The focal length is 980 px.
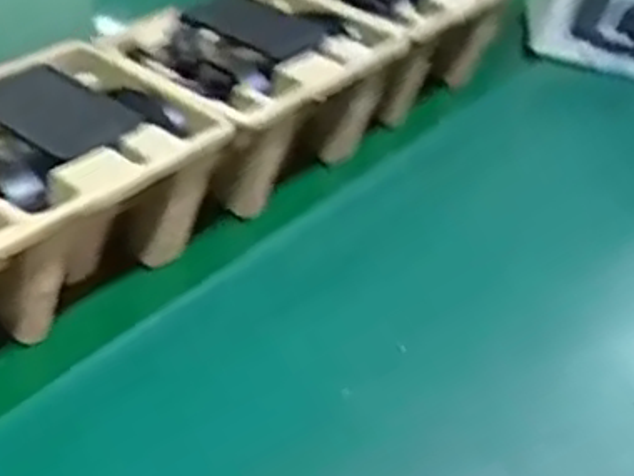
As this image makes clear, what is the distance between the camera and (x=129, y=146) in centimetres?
60.4

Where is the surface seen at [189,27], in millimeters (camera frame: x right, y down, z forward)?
(-97, -156, 750)

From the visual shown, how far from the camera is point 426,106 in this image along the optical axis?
0.99 m

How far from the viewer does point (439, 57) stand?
3.358 ft

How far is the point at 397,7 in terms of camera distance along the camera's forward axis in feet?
3.04

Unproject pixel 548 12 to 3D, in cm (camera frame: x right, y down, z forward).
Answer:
(23.8, -24.0, 118.3)

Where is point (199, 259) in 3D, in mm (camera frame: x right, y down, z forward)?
(-92, 17, 769)

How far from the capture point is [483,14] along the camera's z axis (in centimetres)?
103.4

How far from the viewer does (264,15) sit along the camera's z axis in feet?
2.64

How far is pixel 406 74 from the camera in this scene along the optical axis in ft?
3.00

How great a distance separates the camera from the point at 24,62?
662 millimetres

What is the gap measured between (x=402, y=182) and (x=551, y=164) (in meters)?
0.16

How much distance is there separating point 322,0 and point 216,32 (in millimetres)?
130

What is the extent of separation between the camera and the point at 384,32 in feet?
2.79

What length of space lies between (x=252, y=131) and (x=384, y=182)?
0.17m
